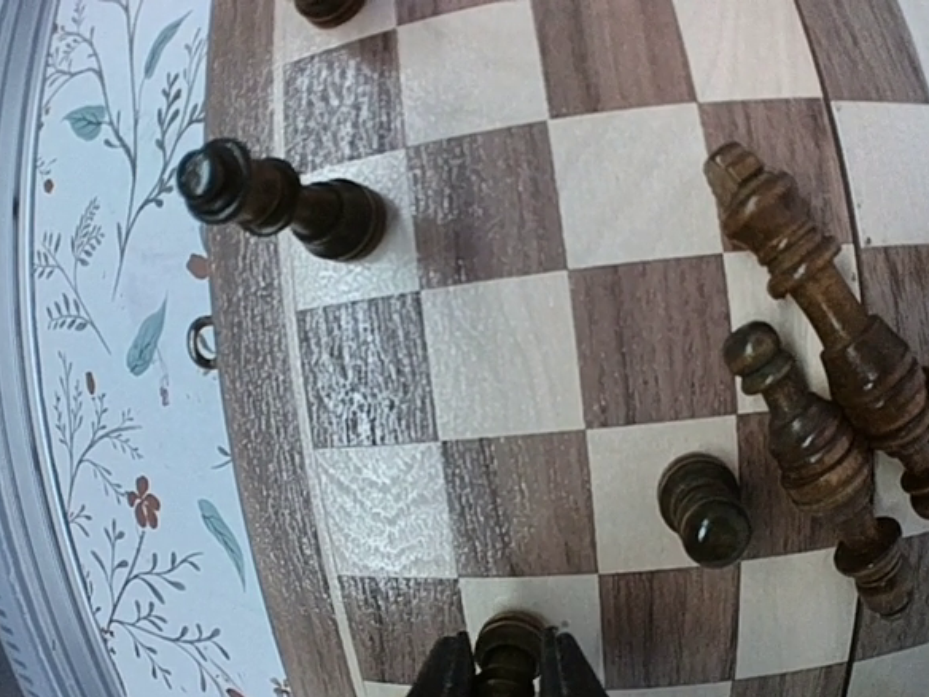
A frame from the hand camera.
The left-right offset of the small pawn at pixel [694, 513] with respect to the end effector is 2.8 cm right.
